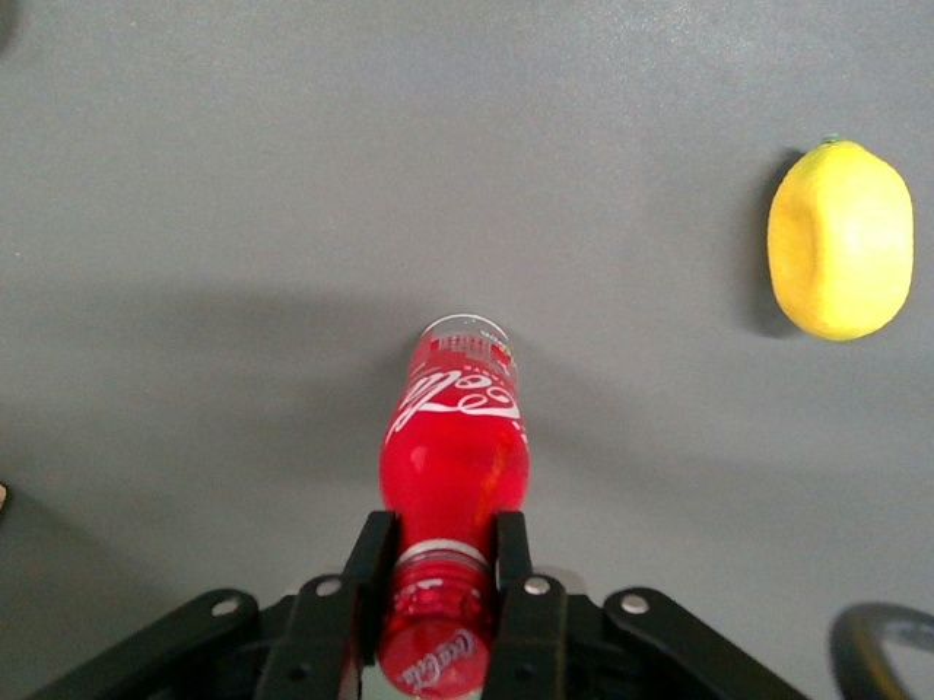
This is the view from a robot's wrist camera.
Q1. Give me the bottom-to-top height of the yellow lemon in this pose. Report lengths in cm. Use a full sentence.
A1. The yellow lemon stands 4.9 centimetres high.

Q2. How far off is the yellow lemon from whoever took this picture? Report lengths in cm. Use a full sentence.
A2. The camera's distance to the yellow lemon comes out to 22.5 centimetres.

